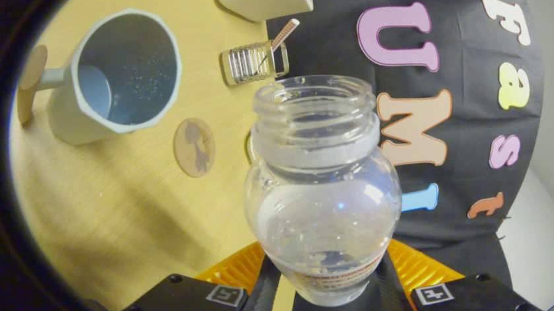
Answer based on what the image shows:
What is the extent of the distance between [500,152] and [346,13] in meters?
1.03

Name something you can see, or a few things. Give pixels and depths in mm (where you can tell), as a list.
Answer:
- grey cup [119,74]
- round coaster [194,146]: 285 mm
- small ribbed glass [251,63]
- tabletop [122,216]

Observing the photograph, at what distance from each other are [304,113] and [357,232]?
5.2cm

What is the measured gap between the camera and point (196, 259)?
0.802 feet

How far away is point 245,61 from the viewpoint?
34.0 centimetres

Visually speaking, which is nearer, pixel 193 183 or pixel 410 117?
pixel 193 183

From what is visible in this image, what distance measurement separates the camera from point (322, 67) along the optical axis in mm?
705

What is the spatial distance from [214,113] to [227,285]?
30.3cm

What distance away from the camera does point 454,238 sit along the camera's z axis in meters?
0.86

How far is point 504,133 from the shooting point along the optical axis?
1.929 ft

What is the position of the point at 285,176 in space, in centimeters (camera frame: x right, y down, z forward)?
(0.3, 0.8, 7.4)

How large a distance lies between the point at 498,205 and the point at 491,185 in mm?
229

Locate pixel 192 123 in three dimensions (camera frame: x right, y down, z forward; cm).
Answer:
(-12.0, -4.9, 28.4)

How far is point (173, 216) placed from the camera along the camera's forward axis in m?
0.23

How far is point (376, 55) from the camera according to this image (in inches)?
25.10

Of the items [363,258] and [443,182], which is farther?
[443,182]

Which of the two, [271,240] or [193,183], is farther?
[193,183]

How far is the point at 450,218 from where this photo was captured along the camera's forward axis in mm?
829
